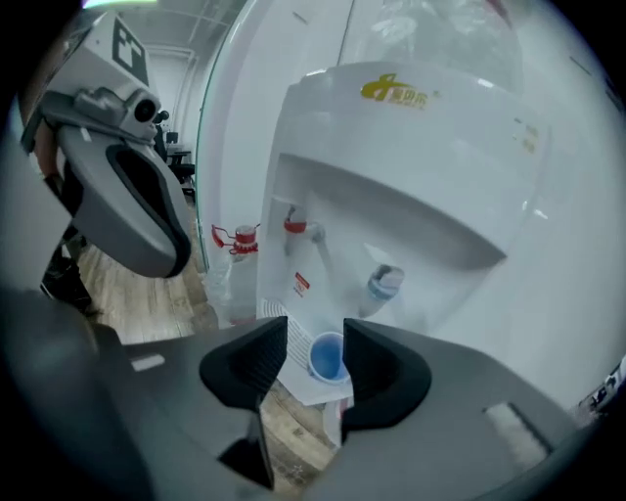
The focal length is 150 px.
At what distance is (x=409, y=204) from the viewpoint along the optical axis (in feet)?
0.383

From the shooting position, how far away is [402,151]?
83 mm

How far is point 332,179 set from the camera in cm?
16.2

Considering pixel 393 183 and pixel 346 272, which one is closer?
pixel 393 183

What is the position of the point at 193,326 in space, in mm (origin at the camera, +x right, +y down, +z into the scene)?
(-574, 370, 533)

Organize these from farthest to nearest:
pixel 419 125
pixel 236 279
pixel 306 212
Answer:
pixel 236 279 → pixel 306 212 → pixel 419 125

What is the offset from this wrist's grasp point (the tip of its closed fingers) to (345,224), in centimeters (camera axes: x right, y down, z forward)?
(4.4, -8.1, 6.3)

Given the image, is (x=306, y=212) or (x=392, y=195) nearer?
(x=392, y=195)

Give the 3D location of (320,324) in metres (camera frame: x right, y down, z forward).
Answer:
(0.010, 0.133, 0.240)

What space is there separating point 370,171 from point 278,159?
12.7 centimetres

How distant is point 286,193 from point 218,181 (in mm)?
490

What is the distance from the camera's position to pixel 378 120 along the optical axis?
0.280ft

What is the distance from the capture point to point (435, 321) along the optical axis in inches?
4.12

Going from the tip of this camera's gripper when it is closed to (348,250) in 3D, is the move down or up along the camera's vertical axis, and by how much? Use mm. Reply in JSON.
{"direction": "up", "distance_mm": 51}

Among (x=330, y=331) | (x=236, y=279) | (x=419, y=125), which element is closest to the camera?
(x=419, y=125)

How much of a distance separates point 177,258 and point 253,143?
1.976 feet

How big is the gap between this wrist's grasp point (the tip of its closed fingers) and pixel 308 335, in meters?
0.199

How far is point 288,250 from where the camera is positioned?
252 mm

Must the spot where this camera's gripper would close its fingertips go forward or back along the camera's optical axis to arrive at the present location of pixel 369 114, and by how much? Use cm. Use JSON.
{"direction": "back", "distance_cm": 1.9}

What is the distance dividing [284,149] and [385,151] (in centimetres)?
12.2

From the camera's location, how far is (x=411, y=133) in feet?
0.245

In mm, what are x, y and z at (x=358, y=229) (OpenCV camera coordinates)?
(49, -21, 161)

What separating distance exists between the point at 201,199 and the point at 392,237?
69.4cm

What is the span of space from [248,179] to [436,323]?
66.7 centimetres

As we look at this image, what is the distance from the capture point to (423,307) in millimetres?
118

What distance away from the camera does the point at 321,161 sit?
0.129 metres

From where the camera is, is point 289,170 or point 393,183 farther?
point 289,170
